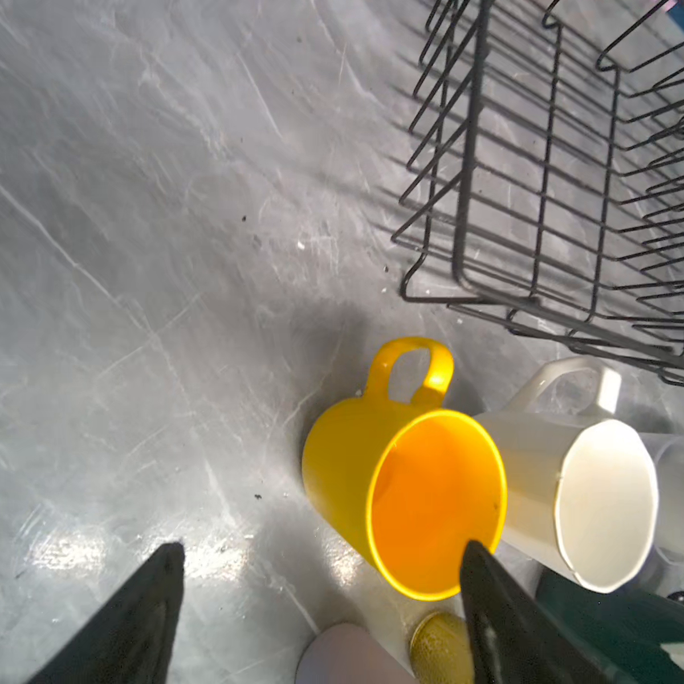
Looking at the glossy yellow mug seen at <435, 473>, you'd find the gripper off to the left in this shot.
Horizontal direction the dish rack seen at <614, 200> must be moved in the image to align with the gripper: left.
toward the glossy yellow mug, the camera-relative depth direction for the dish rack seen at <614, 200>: closer
